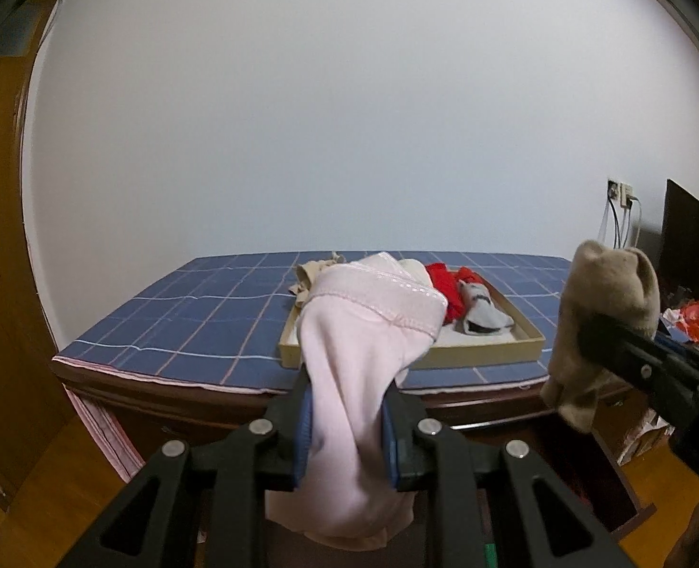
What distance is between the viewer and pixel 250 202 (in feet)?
2.326

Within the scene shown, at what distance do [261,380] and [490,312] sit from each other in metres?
0.275

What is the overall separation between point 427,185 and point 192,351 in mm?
635

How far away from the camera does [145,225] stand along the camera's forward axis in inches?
28.38

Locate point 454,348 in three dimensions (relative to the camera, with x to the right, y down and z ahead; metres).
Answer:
(0.104, 0.063, 0.269)

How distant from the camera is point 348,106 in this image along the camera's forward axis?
24.32 inches

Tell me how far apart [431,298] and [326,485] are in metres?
0.088

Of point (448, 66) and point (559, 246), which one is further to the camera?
point (559, 246)

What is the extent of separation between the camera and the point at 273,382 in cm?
26.0

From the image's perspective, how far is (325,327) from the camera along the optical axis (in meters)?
0.109

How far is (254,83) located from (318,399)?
0.777 m

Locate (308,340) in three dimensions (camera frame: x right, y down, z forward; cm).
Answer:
(-1.5, 2.1, 10.8)

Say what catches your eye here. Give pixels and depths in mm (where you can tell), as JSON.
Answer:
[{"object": "blue checked cloth", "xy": [201, 316], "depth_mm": 397}, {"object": "dark screen", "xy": [690, 244]}, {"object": "open drawer", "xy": [606, 486]}]

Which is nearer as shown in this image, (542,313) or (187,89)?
(542,313)

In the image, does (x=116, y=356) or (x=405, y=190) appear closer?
(x=116, y=356)

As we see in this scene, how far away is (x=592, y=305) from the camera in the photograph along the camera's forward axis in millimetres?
81

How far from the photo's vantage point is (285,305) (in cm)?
43.0

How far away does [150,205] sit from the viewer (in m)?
0.699
